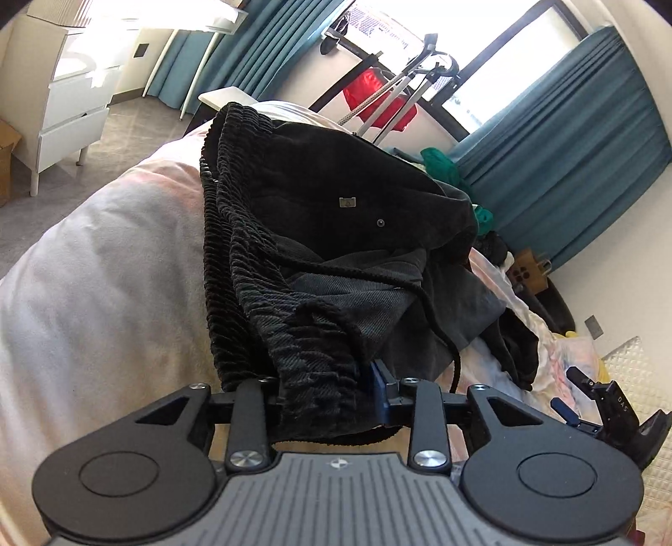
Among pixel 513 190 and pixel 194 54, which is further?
pixel 513 190

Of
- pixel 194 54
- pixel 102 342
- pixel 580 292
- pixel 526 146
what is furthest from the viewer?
pixel 580 292

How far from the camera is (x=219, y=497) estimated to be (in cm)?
4.8

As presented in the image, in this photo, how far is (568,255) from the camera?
6.660 feet

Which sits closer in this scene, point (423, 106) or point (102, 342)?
point (102, 342)

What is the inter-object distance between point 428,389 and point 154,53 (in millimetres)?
2162

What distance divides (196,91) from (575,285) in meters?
2.96

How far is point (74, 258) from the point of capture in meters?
0.17

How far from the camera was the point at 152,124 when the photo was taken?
1379mm

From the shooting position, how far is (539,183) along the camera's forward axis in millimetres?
1703

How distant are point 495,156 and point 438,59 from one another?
2.874 ft

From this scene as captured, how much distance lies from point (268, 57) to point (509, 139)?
59.54 inches

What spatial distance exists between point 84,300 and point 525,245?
2.47m

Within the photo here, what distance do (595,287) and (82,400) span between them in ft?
8.43

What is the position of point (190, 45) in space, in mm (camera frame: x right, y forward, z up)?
(-902, 1269, 1484)

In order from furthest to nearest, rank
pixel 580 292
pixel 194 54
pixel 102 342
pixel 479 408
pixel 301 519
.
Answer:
pixel 580 292, pixel 194 54, pixel 102 342, pixel 479 408, pixel 301 519

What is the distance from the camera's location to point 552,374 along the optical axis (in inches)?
37.52

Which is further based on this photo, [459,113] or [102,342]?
[459,113]

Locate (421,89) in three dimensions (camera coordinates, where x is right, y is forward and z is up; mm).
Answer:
(338, 1077, 848)

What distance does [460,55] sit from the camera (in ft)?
4.76

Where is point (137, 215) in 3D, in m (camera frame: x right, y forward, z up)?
(-0.176, 0.225, 0.067)

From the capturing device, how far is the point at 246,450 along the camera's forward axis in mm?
64

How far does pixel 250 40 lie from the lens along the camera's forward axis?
4.318 ft
